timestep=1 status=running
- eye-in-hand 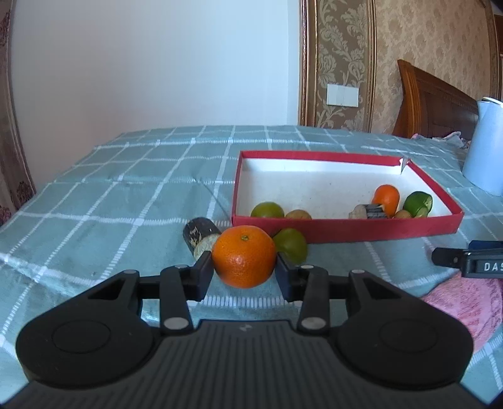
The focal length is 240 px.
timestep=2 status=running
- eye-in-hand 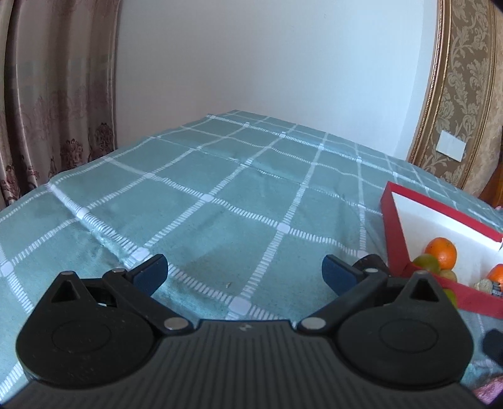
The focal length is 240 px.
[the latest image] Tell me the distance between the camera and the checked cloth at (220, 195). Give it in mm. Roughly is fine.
Somewhere near 256mm.
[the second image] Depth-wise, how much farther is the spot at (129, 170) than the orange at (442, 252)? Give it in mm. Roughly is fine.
The spot at (129, 170) is farther by 106mm.
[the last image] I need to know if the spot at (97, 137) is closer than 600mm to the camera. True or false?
False.
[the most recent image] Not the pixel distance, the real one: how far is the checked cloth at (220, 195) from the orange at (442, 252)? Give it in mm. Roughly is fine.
Approximately 249mm.
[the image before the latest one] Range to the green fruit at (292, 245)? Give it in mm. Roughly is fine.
Roughly 183mm from the viewpoint.
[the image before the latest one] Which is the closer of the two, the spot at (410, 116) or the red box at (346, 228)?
It looks like the red box at (346, 228) is nearer.
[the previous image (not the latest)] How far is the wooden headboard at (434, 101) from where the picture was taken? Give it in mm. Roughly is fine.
About 907mm from the camera.
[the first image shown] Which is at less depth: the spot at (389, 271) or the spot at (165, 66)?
The spot at (389, 271) is nearer the lens.
